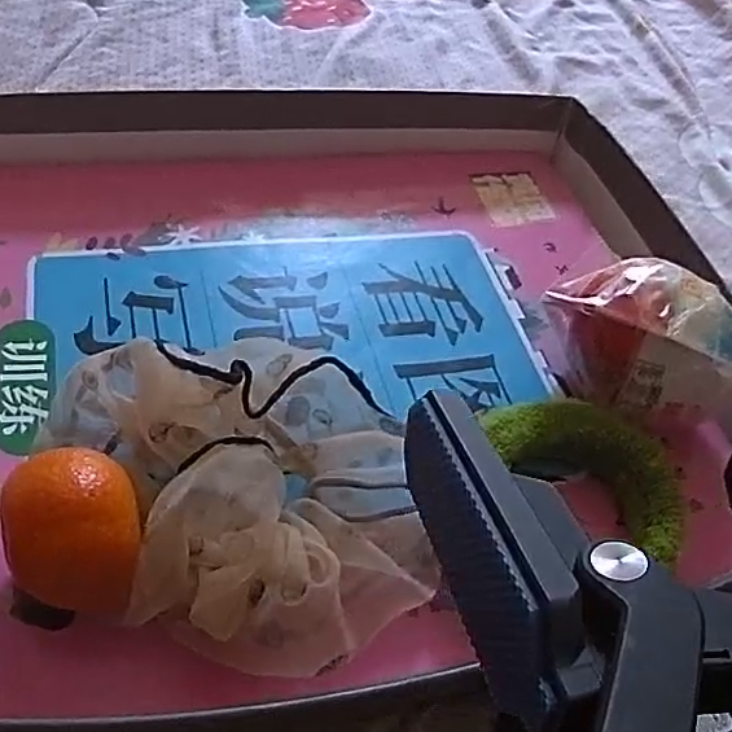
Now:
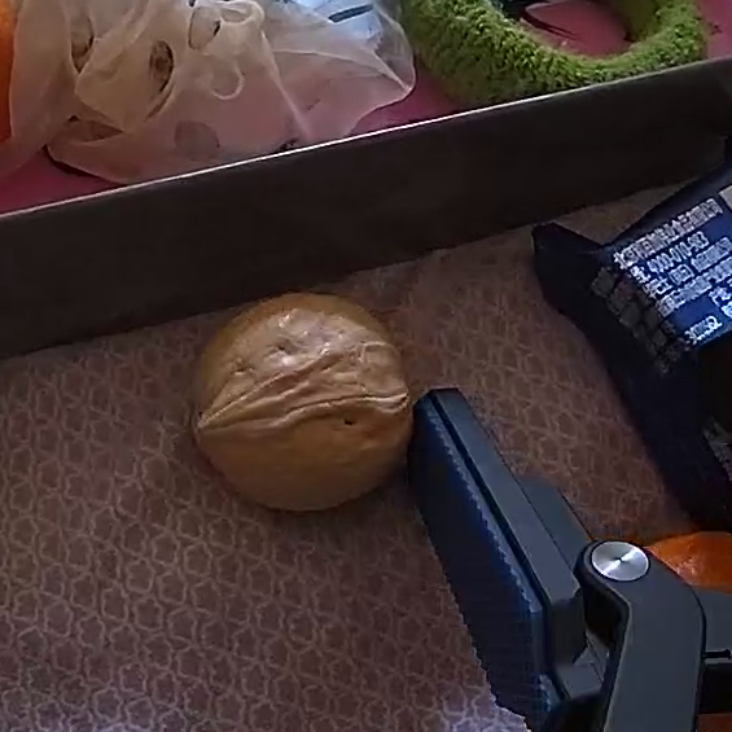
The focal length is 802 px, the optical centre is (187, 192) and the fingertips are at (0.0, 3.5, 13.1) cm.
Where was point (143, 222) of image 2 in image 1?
[225, 724]
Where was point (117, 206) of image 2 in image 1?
[210, 719]
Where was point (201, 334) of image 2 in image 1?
out of view
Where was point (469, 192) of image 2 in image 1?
[464, 690]
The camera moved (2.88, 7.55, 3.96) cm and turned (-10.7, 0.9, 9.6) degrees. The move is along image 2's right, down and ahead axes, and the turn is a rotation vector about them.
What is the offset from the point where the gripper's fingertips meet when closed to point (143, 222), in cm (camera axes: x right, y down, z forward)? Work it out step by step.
Same point in image 1: (225, 724)
Lens distortion: too large to triangulate
Depth by eye ≈ 11.8 cm
Right of the camera = (x - centre x) * depth / focal length = (143 - 187) * 11.8 / 802 = -0.6 cm
Down from the camera = (y - centre y) * depth / focal length = (222 - 192) * 11.8 / 802 = 0.4 cm
From the fingertips = (right, down, depth) - fingertips = (-0.6, 0.4, 11.8) - (0.0, 3.5, 13.1) = (-0.6, -3.1, -1.3) cm
Would closing now pinch that exact spot? no
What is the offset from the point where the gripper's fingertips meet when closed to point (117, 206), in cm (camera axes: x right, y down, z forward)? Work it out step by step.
Same point in image 1: (210, 719)
Lens distortion: too large to triangulate
Depth by eye ≈ 11.5 cm
Right of the camera = (x - centre x) * depth / focal length = (117 - 187) * 11.5 / 802 = -1.0 cm
Down from the camera = (y - centre y) * depth / focal length = (206 - 192) * 11.5 / 802 = 0.2 cm
From the fingertips = (right, down, depth) - fingertips = (-1.0, 0.2, 11.5) - (0.0, 3.5, 13.1) = (-1.0, -3.3, -1.6) cm
Would closing now pinch that exact spot? no
